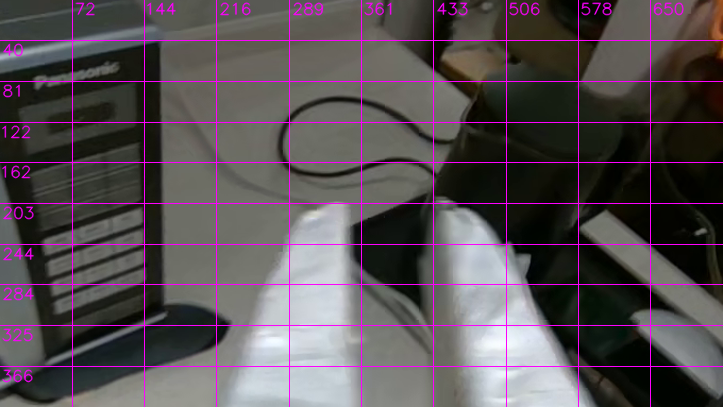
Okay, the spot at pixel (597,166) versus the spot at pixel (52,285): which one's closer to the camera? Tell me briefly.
The spot at pixel (52,285).

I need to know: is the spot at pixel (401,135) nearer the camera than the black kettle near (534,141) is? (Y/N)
N

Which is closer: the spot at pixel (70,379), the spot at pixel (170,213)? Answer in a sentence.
That would be the spot at pixel (70,379).

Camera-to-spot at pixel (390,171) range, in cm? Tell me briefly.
Looks like 78.5 cm.

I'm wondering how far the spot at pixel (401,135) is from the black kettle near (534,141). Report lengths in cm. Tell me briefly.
Straight line: 34.1 cm.

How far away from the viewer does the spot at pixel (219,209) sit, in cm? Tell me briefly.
68.7 cm, roughly.

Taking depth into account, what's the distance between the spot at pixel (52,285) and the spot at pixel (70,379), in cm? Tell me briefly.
Straight line: 9.9 cm.

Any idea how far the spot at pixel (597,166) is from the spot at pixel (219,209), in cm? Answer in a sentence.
The distance is about 36.1 cm.

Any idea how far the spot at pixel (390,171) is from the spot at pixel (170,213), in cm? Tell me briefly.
Roughly 25.3 cm.

